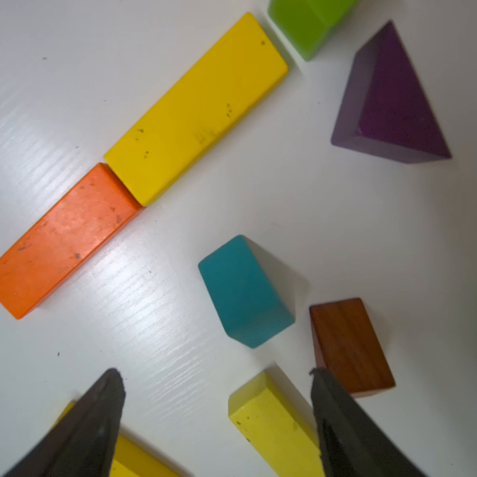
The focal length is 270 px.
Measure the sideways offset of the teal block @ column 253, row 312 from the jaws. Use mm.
right by 18
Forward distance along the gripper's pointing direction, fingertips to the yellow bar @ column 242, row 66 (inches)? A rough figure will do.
3
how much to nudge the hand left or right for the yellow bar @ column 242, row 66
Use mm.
right by 12
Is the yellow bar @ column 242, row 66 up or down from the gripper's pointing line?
up
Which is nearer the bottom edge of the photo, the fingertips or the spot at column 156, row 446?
the spot at column 156, row 446
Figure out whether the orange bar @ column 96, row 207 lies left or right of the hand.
left
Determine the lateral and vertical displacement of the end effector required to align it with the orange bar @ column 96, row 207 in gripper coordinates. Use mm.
left by 60, then up by 39
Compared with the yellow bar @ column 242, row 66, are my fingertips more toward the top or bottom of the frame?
bottom
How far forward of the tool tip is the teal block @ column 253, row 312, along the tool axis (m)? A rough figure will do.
0.04
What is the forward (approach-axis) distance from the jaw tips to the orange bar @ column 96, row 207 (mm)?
63
